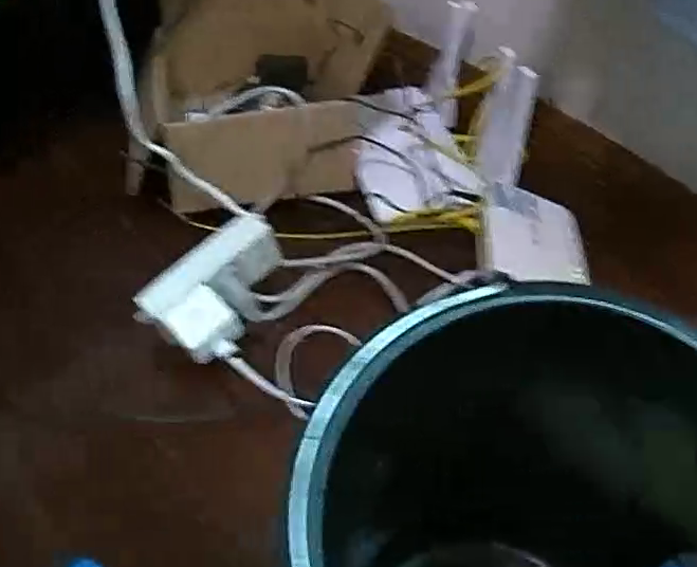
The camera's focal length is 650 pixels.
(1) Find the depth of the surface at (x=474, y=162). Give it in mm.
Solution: 718
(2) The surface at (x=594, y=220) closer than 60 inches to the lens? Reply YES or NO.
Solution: YES
